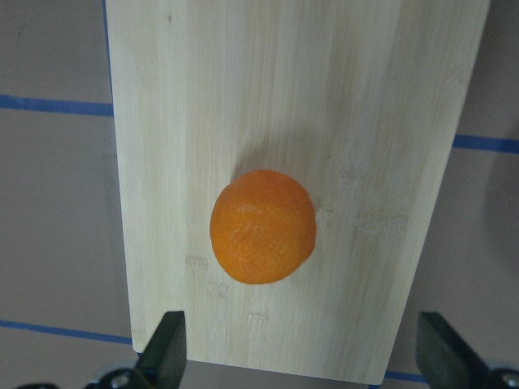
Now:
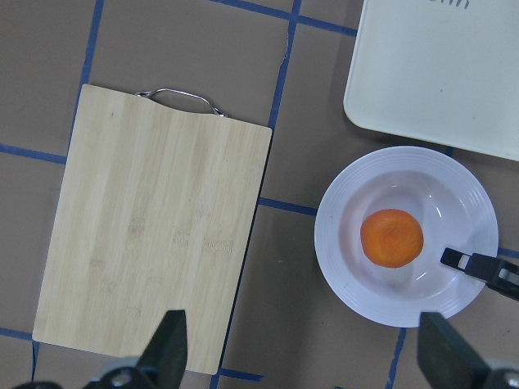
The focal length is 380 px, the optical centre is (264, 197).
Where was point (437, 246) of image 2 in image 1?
out of view
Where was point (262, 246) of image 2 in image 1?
[455, 216]
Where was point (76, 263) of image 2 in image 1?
[167, 262]
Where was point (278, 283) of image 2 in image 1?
[480, 269]
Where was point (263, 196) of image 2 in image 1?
[462, 132]
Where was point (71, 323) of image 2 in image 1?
hidden
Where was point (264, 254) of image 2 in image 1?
[458, 228]
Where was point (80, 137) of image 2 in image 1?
[126, 69]
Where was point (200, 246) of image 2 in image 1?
[350, 227]
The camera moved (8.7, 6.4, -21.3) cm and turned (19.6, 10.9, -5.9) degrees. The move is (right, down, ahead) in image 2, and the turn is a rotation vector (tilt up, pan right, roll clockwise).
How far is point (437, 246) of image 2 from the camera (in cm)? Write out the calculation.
Same point in image 1: out of view, so can't triangulate
Depth ≈ 51.0 cm
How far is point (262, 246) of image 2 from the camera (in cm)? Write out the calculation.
Same point in image 1: (455, 216)
Lens distortion: small
Without the rotation = (455, 216) rotated by (-19.6, -10.9, 5.9) degrees = (373, 364)
Shift in y = 364 − 246 = 118 px
Pixels from centre = 364 − 197 = 167 px
Depth = (focal length × move down − pixels from centre × move ahead) / shift = (380 × 6.4 − 167 × (-21.3)) / 118 = (2432 − (-3557.1)) / 118 = 5989.1 / 118 = 50.8 cm
